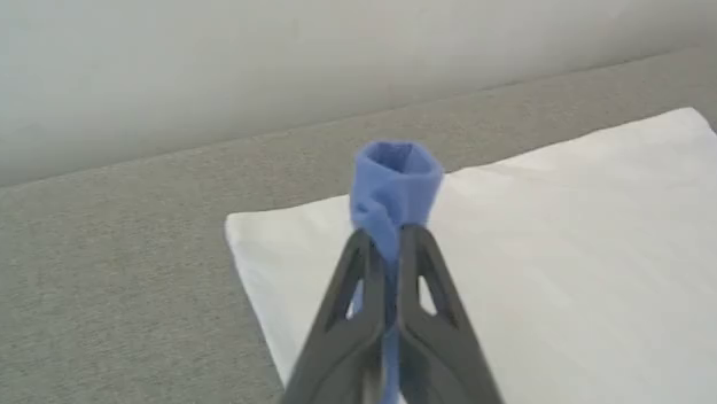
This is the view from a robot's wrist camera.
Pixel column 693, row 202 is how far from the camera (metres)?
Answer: Somewhere near 0.37m.
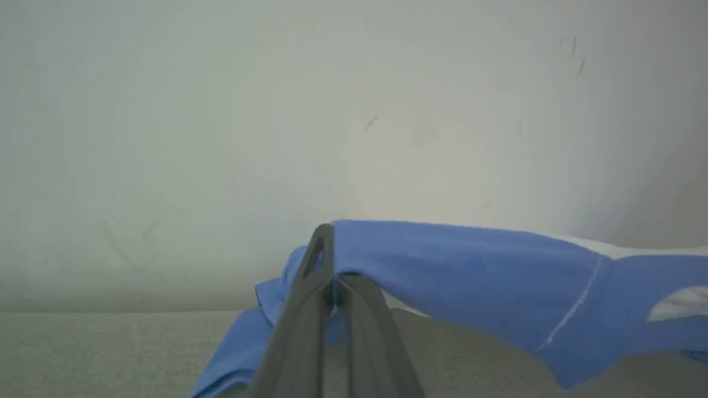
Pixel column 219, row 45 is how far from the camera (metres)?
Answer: Somewhere near 0.20m.
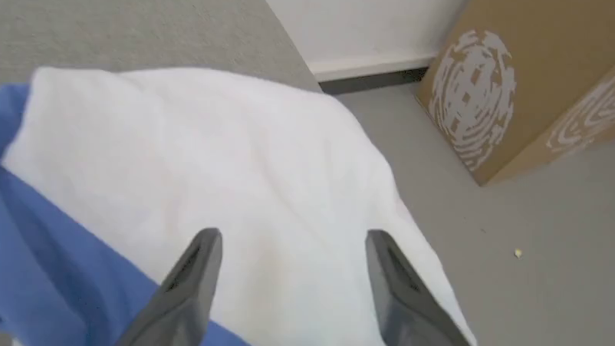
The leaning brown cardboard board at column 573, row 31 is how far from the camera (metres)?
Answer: Somewhere near 0.49m.
